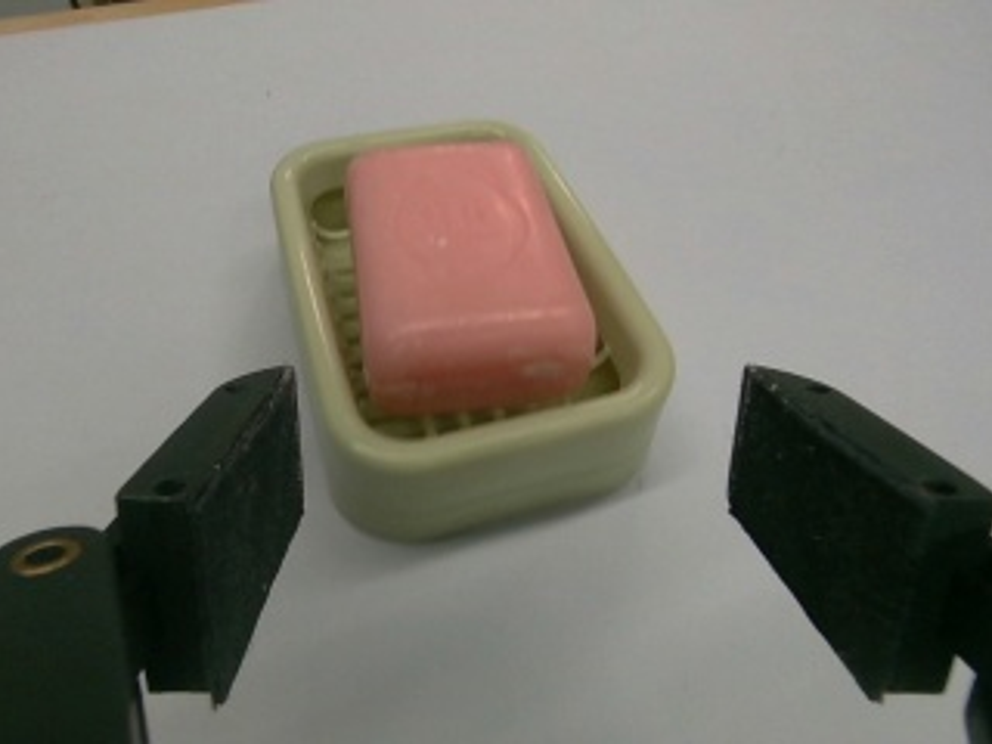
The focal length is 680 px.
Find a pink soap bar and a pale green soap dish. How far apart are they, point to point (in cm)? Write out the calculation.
Pink soap bar: at (475, 314), depth: about 15.2 cm
Pale green soap dish: at (429, 472), depth: about 14.5 cm
Difference across the image: about 3.6 cm
Depth difference = 15.2 - 14.5 = 0.7 cm
Distance = sqrt(difference across the image^2 + depth difference^2) = sqrt(3.6^2 + 0.7^2) = 3.7 cm
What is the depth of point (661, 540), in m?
0.166
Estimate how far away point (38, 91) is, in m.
0.284
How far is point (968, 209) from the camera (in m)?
0.250
